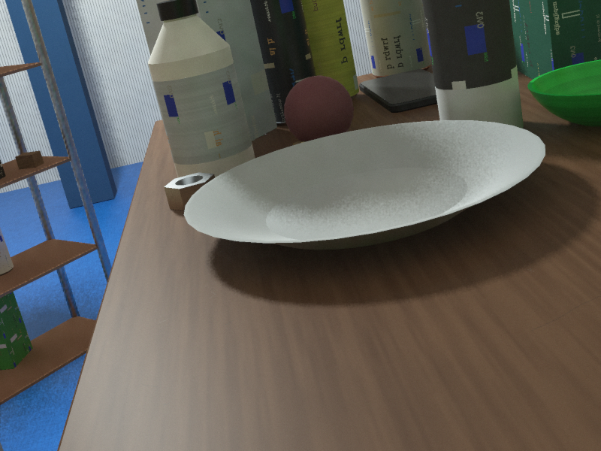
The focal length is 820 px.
- From where the camera stands, is the plate @ <365, 184> or the ball @ <318, 108> closer?
- the plate
- Could you figure out which of the bottle @ <198, 93> and the phone @ <402, 90> is farther away?
- the phone
- Give me the depth of the surface at <346, 46>. Report lengths in meters.
- around 0.804 m
- So how far away from us is the surface at <80, 228> in this picture? Report lengths in meters.
- around 2.852 m
- Camera distance of the surface at <256, 209>? Report lengths in meters.
- around 0.526 m
- Compare the depth of the surface at <370, 225> and the surface at <393, 128>. Which is farther?
- the surface at <393, 128>
